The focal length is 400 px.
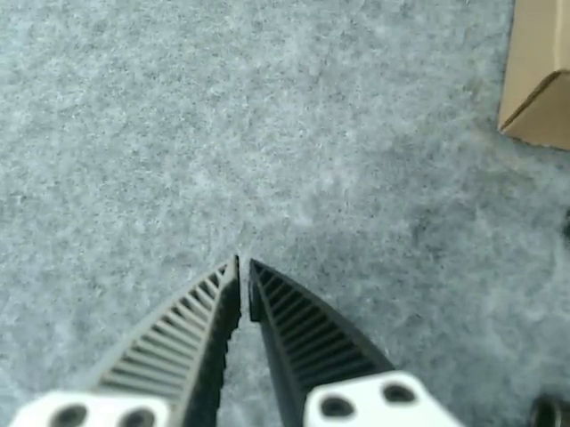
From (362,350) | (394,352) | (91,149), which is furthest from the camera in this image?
(91,149)

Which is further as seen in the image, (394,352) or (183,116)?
(183,116)

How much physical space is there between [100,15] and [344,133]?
5.22 inches

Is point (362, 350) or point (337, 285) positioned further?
point (337, 285)

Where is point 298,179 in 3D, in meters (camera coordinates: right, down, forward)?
(0.006, -0.015, 0.161)

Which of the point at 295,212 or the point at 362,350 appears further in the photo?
the point at 295,212

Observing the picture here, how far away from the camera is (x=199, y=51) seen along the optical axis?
0.183 metres

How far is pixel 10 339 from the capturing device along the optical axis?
0.155 m

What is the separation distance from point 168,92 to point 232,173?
0.050 m

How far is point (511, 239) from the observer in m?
0.145

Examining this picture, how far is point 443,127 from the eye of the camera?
0.161 meters

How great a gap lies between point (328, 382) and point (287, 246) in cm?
7.5

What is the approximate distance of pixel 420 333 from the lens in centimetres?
14.1

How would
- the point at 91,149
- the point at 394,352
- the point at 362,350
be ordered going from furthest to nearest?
the point at 91,149 → the point at 394,352 → the point at 362,350

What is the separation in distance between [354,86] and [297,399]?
132 millimetres

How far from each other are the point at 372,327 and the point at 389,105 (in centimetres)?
8.9

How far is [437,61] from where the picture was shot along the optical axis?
6.66 inches

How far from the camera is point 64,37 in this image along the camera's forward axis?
0.192m

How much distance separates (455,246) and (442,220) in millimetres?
11

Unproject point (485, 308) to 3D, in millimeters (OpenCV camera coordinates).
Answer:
(70, 32, 141)

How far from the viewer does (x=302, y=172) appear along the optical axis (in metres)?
0.162

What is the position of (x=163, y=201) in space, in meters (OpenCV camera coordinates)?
(-0.050, -0.006, 0.164)

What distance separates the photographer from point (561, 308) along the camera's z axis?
0.453 feet
